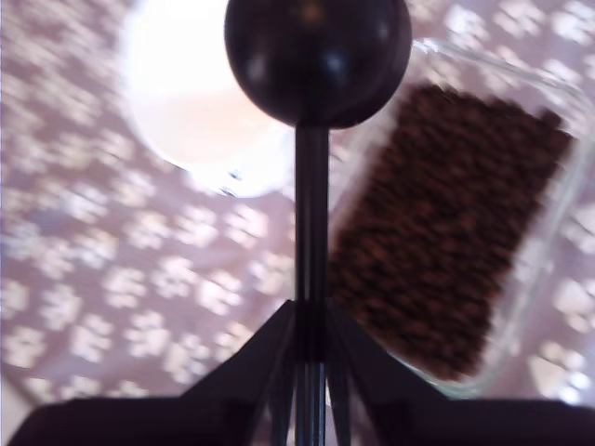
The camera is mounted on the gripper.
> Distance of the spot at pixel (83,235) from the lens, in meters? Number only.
0.358
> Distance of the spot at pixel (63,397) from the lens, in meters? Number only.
0.320
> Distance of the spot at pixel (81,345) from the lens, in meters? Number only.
0.329
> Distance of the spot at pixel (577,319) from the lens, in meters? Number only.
0.257
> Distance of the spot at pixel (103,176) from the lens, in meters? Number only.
0.369
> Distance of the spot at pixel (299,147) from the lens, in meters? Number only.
0.117
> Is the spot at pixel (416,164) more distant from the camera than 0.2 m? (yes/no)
yes
